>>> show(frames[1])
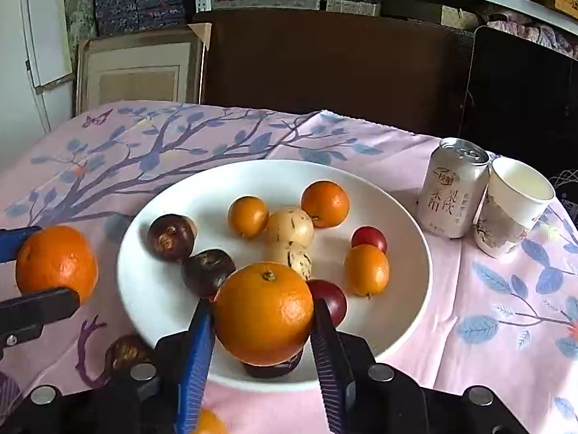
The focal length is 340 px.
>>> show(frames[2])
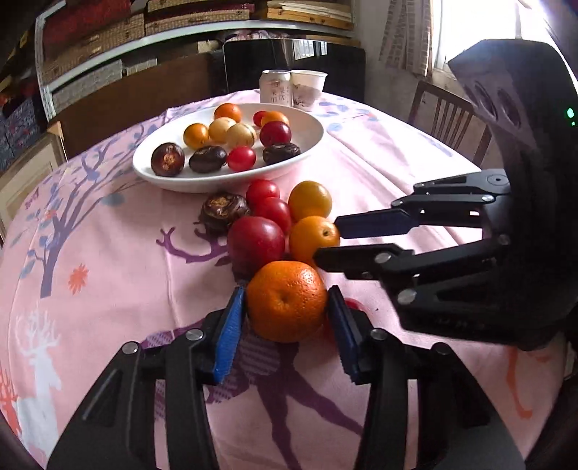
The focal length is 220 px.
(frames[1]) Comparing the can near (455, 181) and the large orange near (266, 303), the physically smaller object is the large orange.
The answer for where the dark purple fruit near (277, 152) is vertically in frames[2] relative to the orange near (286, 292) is up.
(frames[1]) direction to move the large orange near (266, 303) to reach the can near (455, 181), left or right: right
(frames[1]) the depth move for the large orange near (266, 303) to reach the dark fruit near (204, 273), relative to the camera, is farther
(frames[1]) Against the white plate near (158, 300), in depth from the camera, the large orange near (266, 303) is closer.
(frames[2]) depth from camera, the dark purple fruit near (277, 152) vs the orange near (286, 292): farther
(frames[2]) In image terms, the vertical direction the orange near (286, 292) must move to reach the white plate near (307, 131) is up.
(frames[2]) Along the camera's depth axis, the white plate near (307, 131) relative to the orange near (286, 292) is farther.
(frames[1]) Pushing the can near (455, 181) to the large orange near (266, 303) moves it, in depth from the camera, closer
